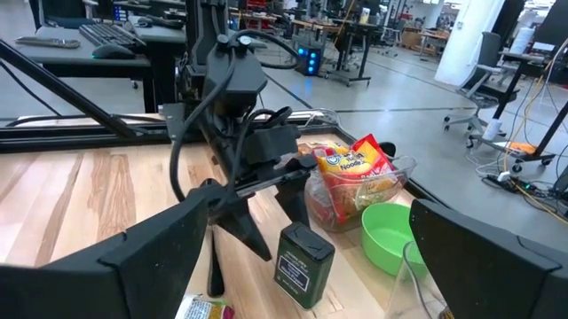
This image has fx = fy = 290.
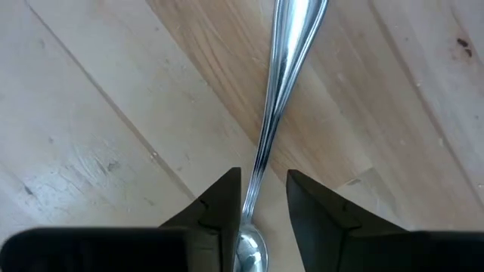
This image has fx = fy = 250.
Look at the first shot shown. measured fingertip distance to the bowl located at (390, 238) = 15in.
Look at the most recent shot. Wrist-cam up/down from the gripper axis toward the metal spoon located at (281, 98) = Up.
